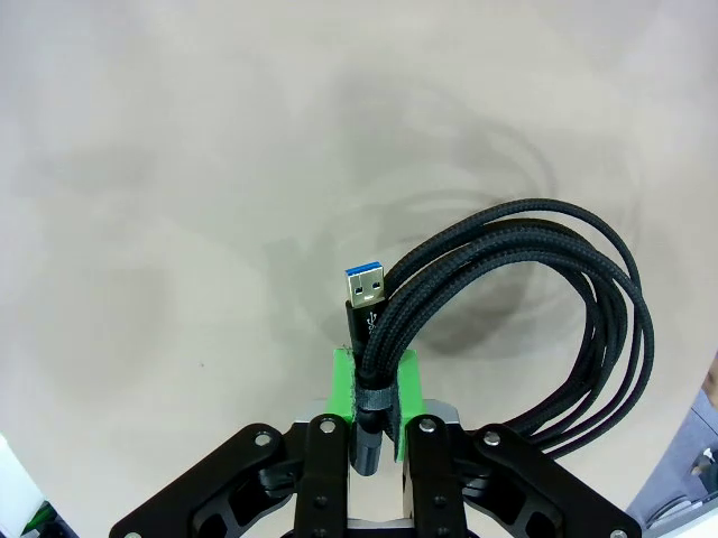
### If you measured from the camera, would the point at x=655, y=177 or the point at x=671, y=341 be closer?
point at x=655, y=177

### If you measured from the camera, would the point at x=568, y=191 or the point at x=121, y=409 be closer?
point at x=568, y=191

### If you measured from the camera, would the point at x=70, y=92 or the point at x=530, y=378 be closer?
point at x=70, y=92

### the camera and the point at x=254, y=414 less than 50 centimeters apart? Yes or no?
yes

